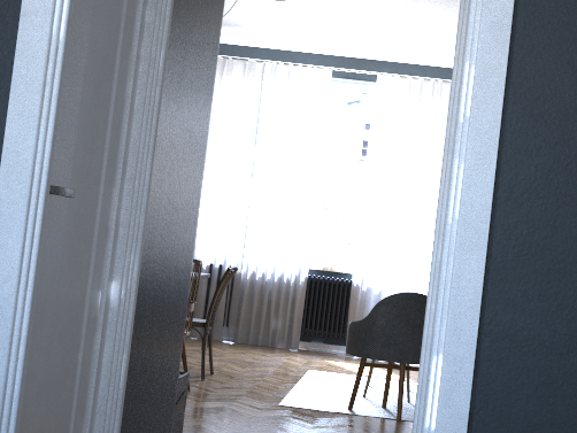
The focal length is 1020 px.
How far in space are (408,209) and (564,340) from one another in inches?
295

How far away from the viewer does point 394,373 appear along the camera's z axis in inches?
349

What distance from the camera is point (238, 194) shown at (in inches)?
398

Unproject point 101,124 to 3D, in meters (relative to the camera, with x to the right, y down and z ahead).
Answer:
(-0.57, -0.28, 3.20)

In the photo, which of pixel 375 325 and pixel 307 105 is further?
pixel 307 105

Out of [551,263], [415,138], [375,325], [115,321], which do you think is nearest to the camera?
[551,263]

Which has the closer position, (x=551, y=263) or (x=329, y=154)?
(x=551, y=263)

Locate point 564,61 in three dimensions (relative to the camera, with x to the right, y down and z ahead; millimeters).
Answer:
(659, -371, 2385)

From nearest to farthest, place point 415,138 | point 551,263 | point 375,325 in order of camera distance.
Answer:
point 551,263, point 375,325, point 415,138

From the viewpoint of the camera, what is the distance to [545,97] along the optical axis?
2.39 m

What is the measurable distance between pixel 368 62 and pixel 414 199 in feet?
4.80

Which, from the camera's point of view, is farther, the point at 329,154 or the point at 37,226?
the point at 329,154

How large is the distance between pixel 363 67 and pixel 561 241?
7.93 m

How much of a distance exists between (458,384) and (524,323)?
0.21 meters

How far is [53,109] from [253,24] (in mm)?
7129

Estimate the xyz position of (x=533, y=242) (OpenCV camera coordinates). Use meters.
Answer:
(0.58, 0.06, 2.38)

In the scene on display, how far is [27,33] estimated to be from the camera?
8.23 feet

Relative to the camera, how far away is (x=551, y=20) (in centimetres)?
239

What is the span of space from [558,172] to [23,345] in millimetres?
1343

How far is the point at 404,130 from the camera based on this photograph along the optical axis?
9.86 metres

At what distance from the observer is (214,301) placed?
7328 mm

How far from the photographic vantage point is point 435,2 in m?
7.79

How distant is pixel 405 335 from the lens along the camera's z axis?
6.41m
